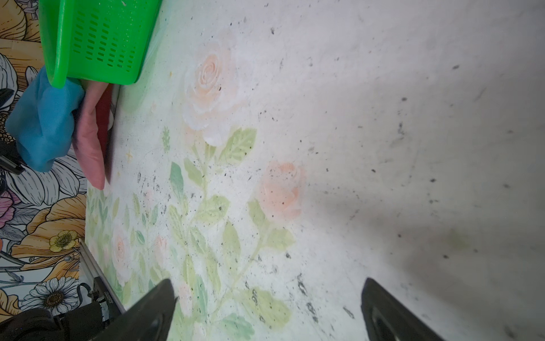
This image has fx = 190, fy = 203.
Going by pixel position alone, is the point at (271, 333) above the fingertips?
no

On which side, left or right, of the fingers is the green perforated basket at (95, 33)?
left

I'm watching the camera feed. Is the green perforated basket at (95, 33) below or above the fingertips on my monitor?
above

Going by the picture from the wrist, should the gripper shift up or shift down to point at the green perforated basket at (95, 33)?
up

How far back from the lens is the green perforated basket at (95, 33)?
roughly 24.7 cm

